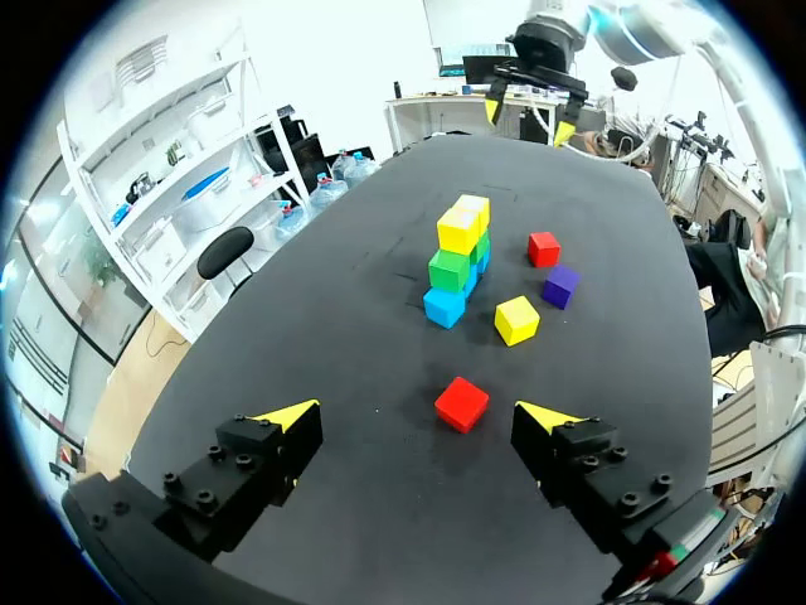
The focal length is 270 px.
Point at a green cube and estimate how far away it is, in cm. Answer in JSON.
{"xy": [448, 267], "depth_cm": 23.7}
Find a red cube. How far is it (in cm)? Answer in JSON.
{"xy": [460, 406], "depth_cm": 18.5}
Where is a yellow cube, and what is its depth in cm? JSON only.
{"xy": [516, 315], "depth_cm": 22.7}
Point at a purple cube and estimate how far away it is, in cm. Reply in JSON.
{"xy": [561, 284], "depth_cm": 24.0}
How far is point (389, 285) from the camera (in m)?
0.32
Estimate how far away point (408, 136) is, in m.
2.70
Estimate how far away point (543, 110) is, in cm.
166.9
